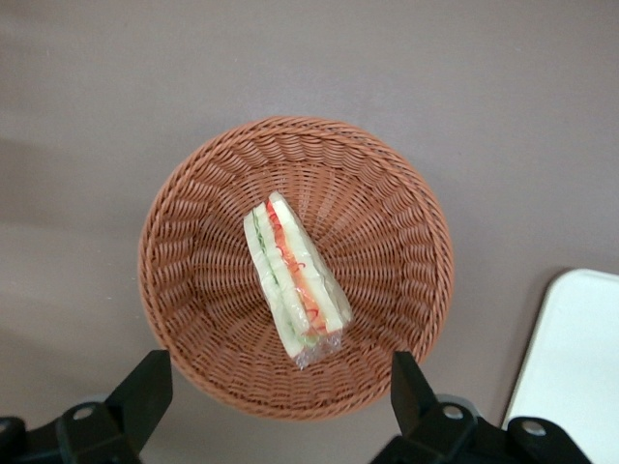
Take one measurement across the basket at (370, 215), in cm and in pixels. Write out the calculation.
Real span ~ 28.8 cm
Opposite edges: (182, 371), (407, 163)
Span in pixels = sqrt((407 - 182)**2 + (371 - 163)**2) = 306 px
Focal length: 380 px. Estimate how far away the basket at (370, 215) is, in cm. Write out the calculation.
Distance from the camera = focal length * real span / span in pixels = 380 * 28.8 / 306 = 35.8 cm
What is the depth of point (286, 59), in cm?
36.8
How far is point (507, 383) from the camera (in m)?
0.425
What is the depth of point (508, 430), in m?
0.097
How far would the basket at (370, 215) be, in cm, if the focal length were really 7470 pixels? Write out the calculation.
Distance from the camera = focal length * real span / span in pixels = 7470 * 28.8 / 306 = 703.1 cm
